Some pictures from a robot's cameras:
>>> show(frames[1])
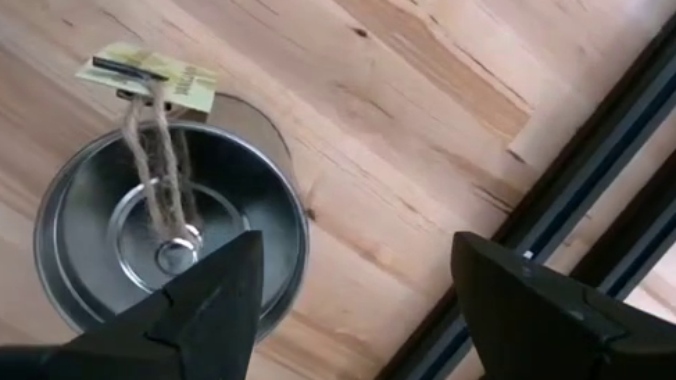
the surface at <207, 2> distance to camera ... 190 mm
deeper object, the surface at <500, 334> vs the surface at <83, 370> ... The surface at <500, 334>
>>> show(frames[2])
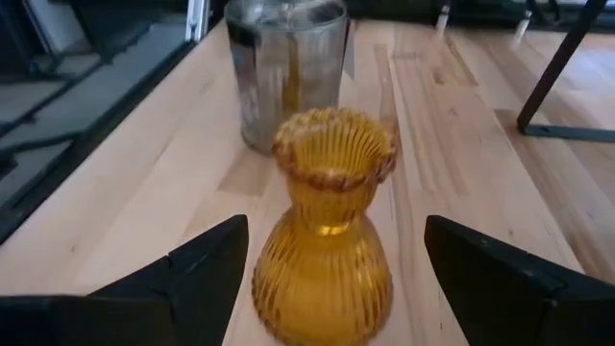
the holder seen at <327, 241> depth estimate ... 114 mm
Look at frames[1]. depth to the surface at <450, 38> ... 214 mm
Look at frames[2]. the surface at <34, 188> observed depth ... 197 mm
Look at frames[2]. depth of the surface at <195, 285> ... 67 mm
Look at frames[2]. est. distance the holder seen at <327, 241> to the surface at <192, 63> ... 296 mm
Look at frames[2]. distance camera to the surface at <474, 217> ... 192 mm
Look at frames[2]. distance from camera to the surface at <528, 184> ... 214 mm
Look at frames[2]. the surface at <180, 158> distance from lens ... 227 mm
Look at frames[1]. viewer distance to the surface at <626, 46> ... 231 mm
